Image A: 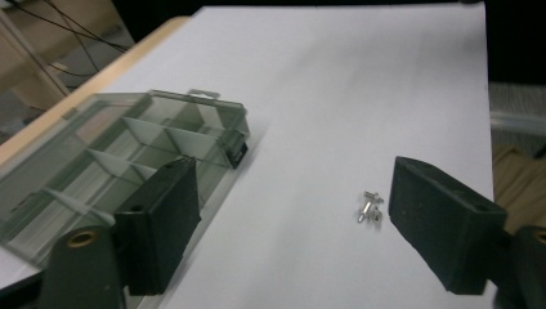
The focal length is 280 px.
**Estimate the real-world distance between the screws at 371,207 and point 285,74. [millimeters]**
225 millimetres

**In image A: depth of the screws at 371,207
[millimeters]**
230 millimetres

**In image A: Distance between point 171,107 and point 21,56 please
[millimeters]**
1434 millimetres

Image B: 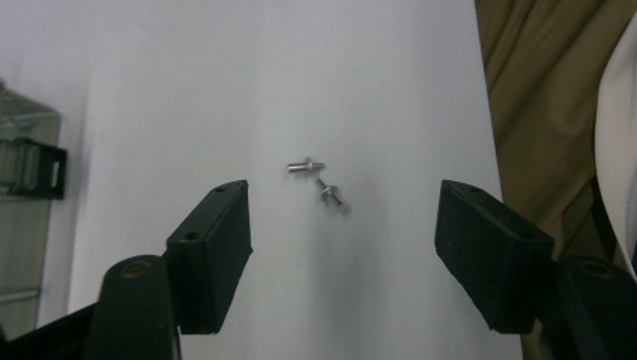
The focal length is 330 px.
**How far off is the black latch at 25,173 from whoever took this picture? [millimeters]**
150 millimetres

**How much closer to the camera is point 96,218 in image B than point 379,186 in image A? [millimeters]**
75 millimetres

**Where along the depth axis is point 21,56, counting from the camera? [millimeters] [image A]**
1258 millimetres

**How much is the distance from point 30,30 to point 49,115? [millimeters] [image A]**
1191 millimetres

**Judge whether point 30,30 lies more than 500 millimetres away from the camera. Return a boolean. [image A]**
true

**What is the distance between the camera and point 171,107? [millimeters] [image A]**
330 millimetres

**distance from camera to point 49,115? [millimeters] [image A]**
443 millimetres

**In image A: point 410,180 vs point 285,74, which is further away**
point 285,74

